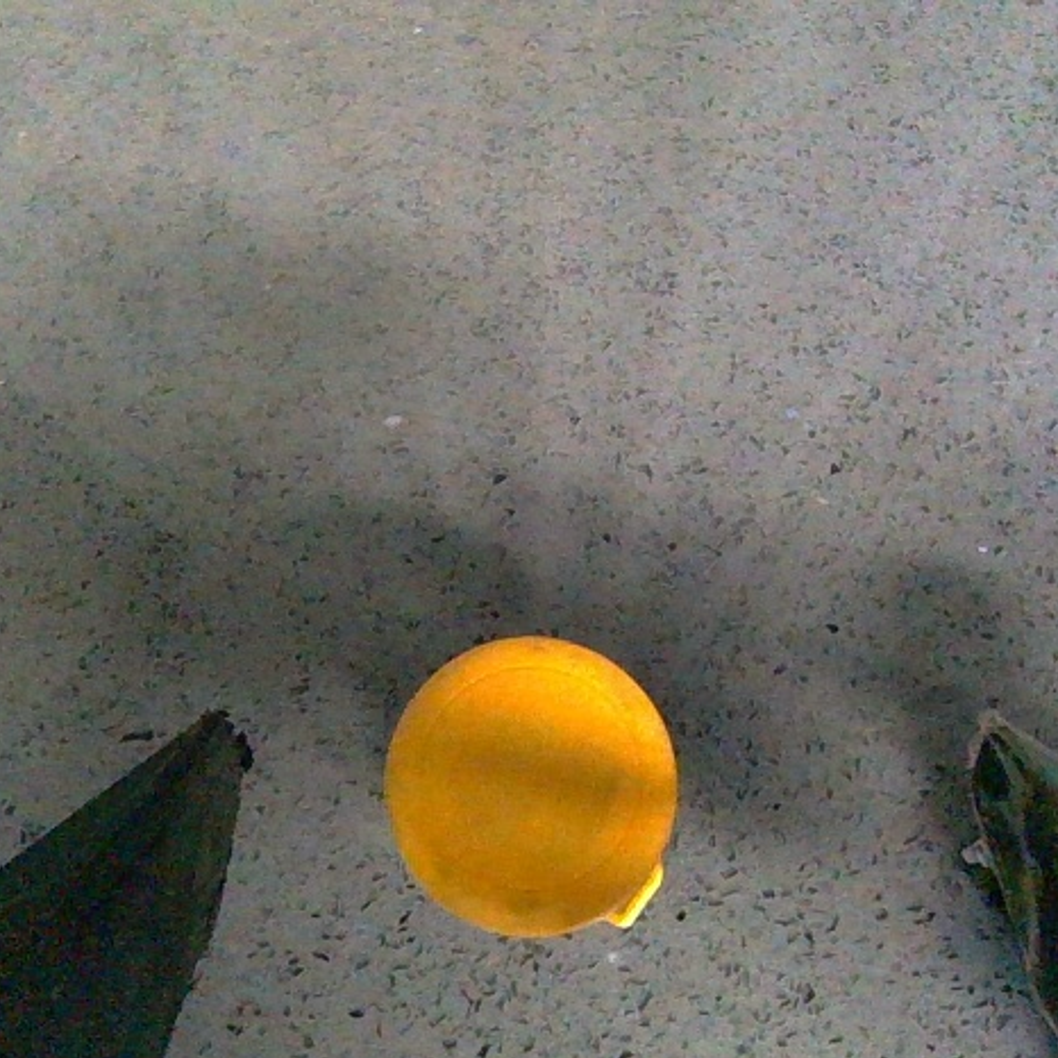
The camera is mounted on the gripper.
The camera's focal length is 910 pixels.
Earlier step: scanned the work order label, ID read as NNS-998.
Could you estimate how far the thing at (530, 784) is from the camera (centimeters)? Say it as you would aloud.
Eleven centimetres

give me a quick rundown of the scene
A round yellow-orange object with a small tab on its rim sits on a grey speckled surface. Two dark gripper fingers come in from the lower left and lower right, open on either side of it. Soft shadows fall across the surface and nothing else is standing on it.

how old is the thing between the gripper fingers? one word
Unknown

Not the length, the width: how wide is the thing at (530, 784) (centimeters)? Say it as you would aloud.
Four centimetres

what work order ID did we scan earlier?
The scanned work order ID was NNS-998.

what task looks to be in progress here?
The gripper seems to be lining up to grasp a round object.

